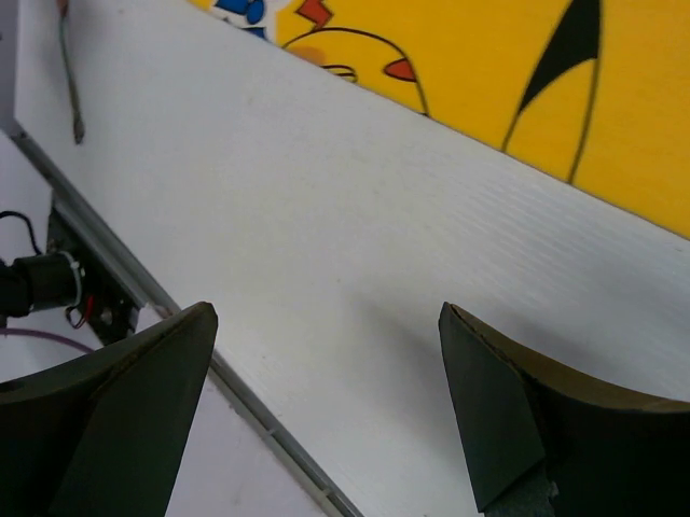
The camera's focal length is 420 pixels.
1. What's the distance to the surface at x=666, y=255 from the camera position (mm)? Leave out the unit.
169
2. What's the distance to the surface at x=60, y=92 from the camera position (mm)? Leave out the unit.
488
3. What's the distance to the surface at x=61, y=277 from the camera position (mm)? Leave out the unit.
465
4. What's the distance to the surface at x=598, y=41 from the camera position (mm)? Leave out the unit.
172
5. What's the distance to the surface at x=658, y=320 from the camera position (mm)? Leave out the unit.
174
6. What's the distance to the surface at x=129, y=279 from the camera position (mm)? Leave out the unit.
448
